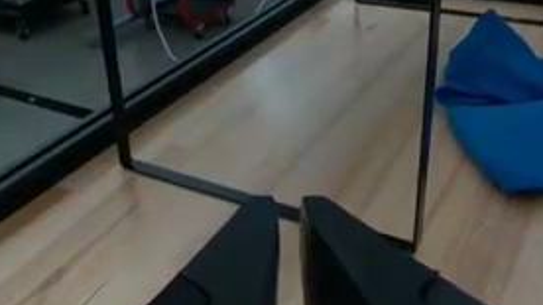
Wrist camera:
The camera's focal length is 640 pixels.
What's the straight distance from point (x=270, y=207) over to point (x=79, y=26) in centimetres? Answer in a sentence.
It comes to 336.9 cm.
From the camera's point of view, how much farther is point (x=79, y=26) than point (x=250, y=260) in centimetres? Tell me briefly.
Looks like 317.1 cm.
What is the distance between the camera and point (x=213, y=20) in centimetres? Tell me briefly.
318.1 cm or so.
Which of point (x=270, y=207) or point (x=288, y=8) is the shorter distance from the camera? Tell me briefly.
Looks like point (x=270, y=207).
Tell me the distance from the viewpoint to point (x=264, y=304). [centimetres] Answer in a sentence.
I'd estimate 6.9 cm.
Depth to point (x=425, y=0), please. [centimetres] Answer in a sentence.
It's 28.6 cm away.
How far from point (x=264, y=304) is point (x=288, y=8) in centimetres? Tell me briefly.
Around 63.0 cm.
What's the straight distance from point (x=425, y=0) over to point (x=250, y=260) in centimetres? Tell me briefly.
Around 23.3 cm, point to point.
